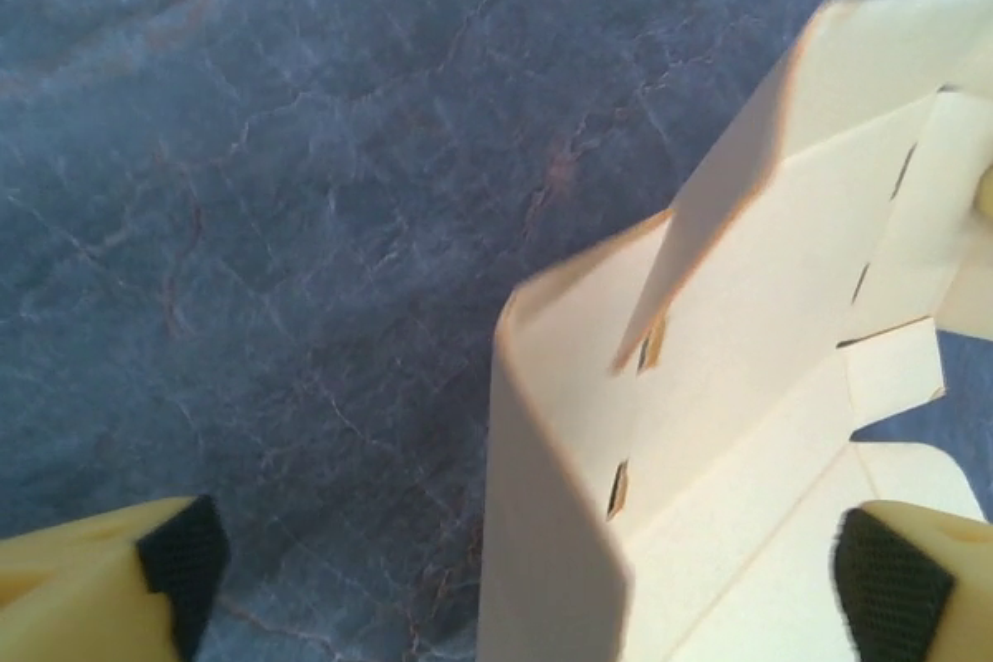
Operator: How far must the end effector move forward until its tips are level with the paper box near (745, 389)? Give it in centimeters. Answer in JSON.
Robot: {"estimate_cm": 9.5}
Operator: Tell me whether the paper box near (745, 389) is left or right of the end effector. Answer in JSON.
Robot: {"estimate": "right"}
